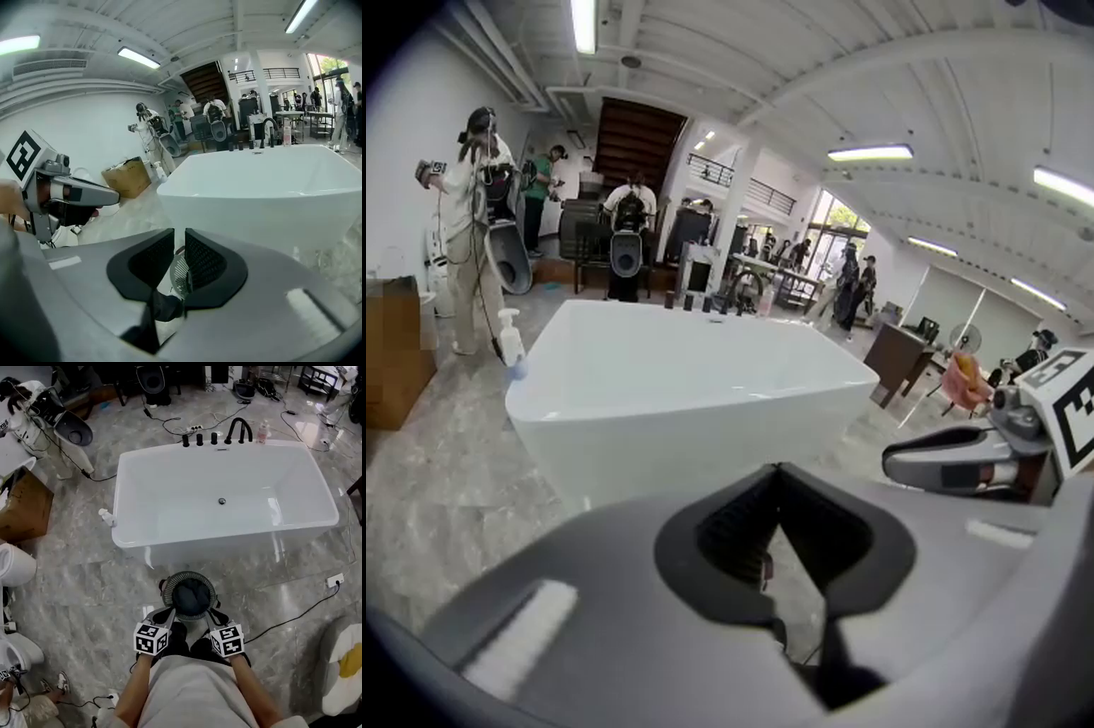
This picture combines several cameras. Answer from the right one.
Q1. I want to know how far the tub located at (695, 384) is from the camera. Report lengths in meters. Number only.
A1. 1.239

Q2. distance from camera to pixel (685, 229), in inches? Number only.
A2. 118.7

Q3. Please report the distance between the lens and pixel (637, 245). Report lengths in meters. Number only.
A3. 2.000

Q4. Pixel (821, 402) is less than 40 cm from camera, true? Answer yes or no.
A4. No.

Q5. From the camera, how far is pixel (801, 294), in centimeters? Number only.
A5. 453.0

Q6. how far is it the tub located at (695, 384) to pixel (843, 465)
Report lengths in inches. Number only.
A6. 39.9

